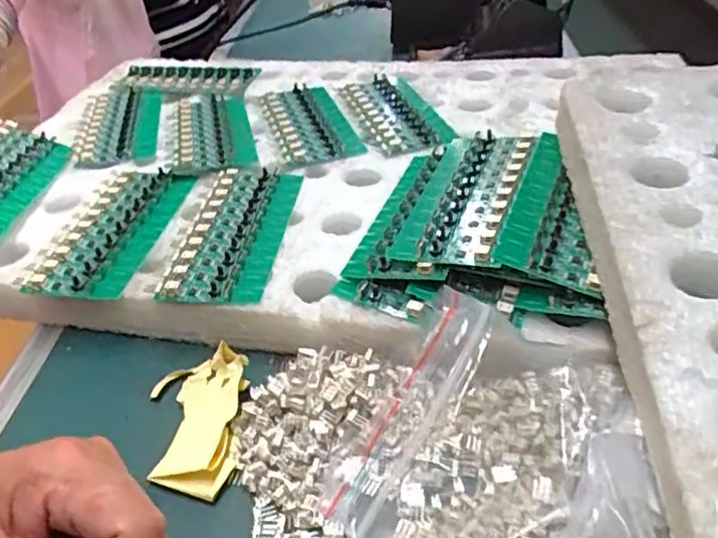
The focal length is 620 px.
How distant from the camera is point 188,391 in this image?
0.338 meters

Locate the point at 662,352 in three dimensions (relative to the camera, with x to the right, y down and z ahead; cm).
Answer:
(11.6, 3.2, 23.8)

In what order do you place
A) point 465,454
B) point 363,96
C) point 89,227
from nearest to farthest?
1. point 465,454
2. point 89,227
3. point 363,96

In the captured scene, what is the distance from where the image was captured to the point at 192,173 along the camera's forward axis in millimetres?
461

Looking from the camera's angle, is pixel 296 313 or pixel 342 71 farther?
pixel 342 71

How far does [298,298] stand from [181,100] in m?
0.298

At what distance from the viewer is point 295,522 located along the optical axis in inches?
10.82

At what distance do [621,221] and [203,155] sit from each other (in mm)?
315

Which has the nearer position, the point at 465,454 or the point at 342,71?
the point at 465,454

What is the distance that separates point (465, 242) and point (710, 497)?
16.7 cm

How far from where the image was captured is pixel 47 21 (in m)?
0.869

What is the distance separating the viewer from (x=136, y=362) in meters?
0.366

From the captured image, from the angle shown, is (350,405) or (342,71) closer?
(350,405)

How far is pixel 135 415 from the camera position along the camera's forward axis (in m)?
0.340

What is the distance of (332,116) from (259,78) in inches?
5.03

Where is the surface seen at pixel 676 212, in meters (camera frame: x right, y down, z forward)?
(0.146, -0.026, 0.286)

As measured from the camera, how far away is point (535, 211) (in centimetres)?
34.9

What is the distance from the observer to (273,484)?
291mm

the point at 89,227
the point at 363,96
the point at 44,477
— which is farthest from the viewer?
the point at 363,96

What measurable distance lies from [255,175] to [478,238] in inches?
7.64

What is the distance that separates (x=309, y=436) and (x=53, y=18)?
809mm

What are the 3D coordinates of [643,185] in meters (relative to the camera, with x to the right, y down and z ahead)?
(0.137, -0.041, 0.301)

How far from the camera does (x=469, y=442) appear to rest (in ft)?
0.958
